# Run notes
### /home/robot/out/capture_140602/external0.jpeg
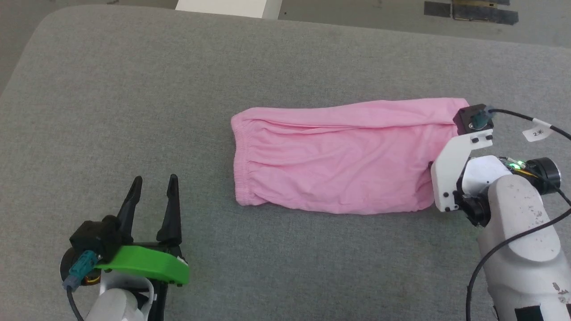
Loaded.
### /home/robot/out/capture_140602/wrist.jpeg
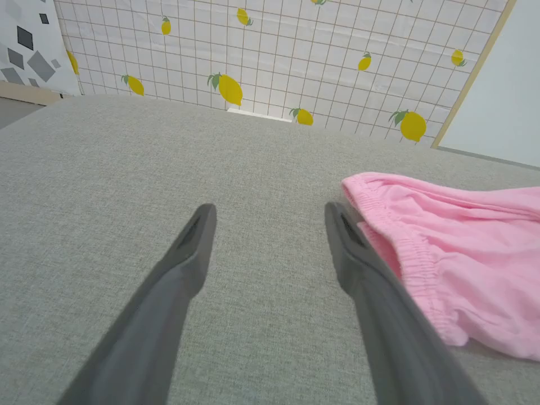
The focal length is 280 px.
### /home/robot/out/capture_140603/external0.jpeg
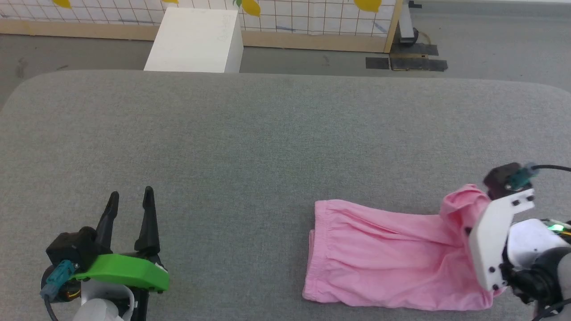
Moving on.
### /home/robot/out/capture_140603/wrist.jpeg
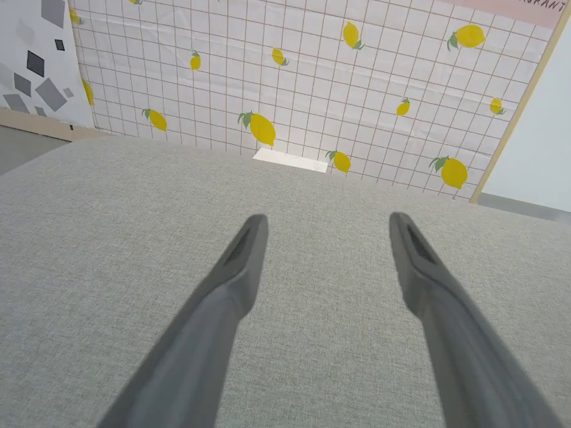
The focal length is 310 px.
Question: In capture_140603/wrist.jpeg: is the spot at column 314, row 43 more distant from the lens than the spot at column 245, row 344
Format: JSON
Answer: {"result": true}

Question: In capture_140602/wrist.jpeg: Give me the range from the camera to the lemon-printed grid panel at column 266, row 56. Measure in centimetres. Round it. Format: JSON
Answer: {"result_cm": 73}

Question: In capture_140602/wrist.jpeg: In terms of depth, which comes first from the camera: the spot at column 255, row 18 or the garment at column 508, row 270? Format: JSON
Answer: {"result": "garment at column 508, row 270"}

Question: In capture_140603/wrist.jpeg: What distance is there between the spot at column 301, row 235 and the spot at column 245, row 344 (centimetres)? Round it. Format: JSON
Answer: {"result_cm": 12}

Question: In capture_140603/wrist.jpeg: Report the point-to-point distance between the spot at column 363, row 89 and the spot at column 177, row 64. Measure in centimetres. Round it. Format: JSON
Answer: {"result_cm": 48}

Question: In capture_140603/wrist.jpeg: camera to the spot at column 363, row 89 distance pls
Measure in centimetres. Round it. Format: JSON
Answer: {"result_cm": 74}

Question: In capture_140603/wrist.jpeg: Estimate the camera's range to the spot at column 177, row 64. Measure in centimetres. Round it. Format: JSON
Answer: {"result_cm": 81}

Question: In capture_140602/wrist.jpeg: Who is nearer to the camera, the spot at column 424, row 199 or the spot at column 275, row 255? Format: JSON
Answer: {"result": "spot at column 275, row 255"}

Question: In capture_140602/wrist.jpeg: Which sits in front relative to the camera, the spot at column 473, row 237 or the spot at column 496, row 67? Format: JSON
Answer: {"result": "spot at column 473, row 237"}

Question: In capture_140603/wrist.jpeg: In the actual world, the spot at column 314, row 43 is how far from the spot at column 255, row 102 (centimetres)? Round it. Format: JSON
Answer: {"result_cm": 21}

